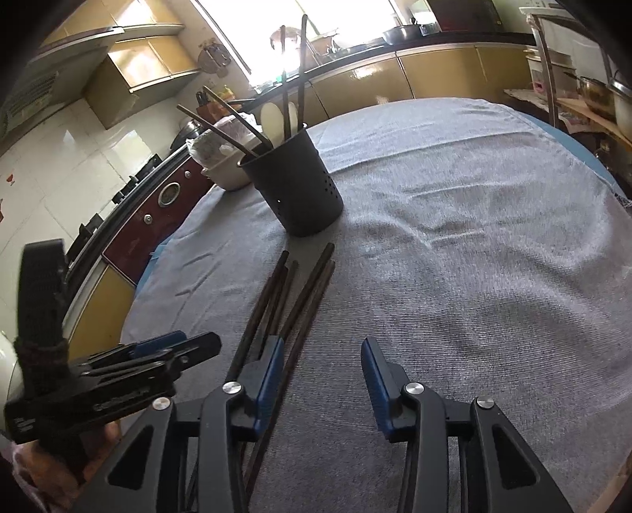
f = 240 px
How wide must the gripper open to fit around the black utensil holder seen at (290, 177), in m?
0.069 meters

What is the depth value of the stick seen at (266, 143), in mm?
235 millimeters

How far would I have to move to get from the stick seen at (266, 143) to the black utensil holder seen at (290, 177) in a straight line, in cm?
7.1 centimeters

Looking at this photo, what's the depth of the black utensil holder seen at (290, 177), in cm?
20.8 centimeters

